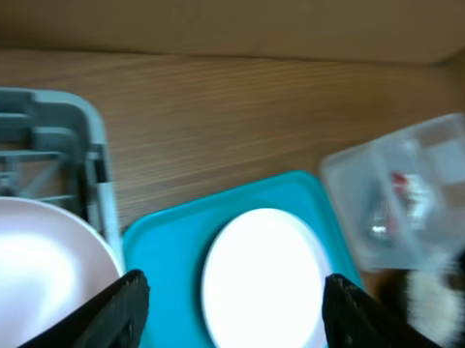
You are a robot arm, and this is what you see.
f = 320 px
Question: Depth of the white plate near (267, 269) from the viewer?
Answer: 37.8 centimetres

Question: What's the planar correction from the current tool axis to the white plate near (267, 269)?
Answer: 3.7 centimetres right; 19.6 centimetres down

